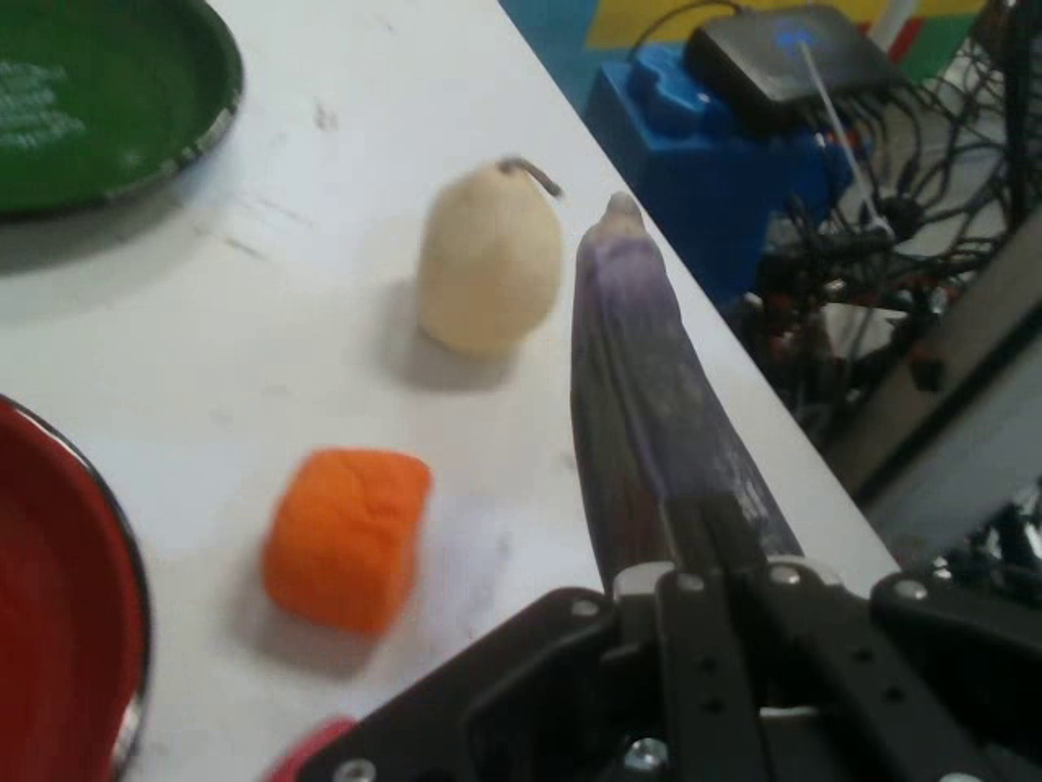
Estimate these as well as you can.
breadth of the cream pear-like fruit near column 489, row 261 (millimetres) ... 60
the orange fruit near column 345, row 538 grasp width (millimetres) ... 50
approx. length of the cream pear-like fruit near column 489, row 261 (millimetres) ... 87
